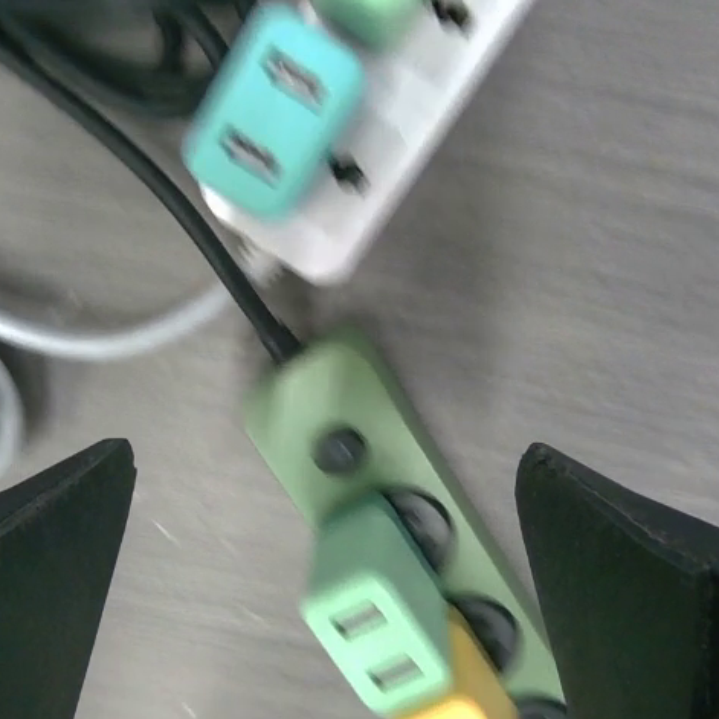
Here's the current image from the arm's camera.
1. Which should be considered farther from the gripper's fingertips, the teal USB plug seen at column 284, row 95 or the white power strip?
white power strip
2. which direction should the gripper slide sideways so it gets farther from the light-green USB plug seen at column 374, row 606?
left
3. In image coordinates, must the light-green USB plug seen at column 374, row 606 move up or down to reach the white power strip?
up
